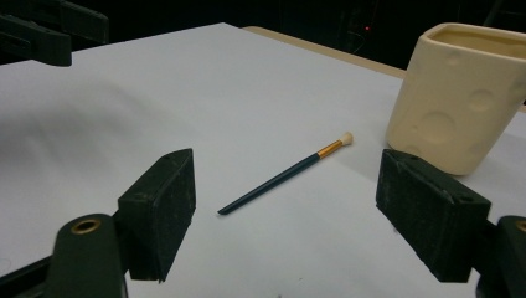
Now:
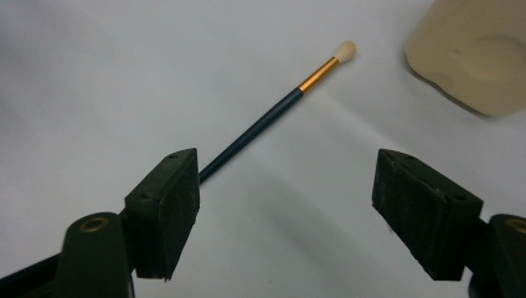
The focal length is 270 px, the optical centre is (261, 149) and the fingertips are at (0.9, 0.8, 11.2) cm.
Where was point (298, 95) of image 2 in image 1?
[316, 157]
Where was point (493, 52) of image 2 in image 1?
[435, 123]
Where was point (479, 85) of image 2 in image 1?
[437, 148]
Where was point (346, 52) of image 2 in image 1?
[347, 138]
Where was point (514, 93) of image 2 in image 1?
[459, 149]
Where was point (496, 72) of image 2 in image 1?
[442, 136]
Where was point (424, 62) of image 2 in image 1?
[399, 140]
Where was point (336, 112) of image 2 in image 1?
[344, 170]
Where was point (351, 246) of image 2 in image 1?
[364, 252]
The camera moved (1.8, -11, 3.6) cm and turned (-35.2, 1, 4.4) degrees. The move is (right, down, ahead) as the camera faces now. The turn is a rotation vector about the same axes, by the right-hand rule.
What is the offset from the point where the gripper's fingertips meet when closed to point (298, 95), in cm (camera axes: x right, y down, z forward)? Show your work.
In image 1: (316, 157)
Lens distortion: small
Without the rotation = (316, 157) rotated by (35.2, -1, -4.4) degrees = (315, -35)
Shift in y = -35 - 95 = -130 px
Pixels from centre = -35 - 149 = -184 px
Depth = (focal length * move down - pixels from centre * move ahead) / shift = (270 * (-11) - (-184) * 3.6) / (-130) = (-2970 - (-662.4)) / (-130) = -2307.6 / (-130) = 17.8 cm
Right of the camera = (x - centre x) * depth / focal length = (298 - 261) * 17.8 / 270 = 2.4 cm
Down from the camera = (y - centre y) * depth / focal length = (95 - 149) * 17.8 / 270 = -3.6 cm
Offset = (right, down, depth) - fingertips = (2.4, -3.6, 17.8) - (0.9, 0.8, 11.2) = (1.5, -4.4, 6.6) cm
Would closing now pinch that exact spot? no
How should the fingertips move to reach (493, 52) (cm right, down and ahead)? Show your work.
In image 1: (435, 123)
Lens distortion: small
Without the rotation = (435, 123) rotated by (35.2, -1, -4.4) degrees = (474, -102)
Shift in y = -102 - 52 = -154 px
Pixels from centre = -102 - 149 = -251 px
Depth = (focal length * move down - pixels from centre * move ahead) / shift = (270 * (-11) - (-251) * 3.6) / (-154) = (-2970 - (-903.6)) / (-154) = -2066.4 / (-154) = 13.4 cm
Right of the camera = (x - centre x) * depth / focal length = (493 - 261) * 13.4 / 270 = 11.5 cm
Down from the camera = (y - centre y) * depth / focal length = (52 - 149) * 13.4 / 270 = -4.8 cm
Offset = (right, down, depth) - fingertips = (11.5, -4.8, 13.4) - (0.9, 0.8, 11.2) = (10.6, -5.6, 2.2) cm
Would closing now pinch that exact spot? no
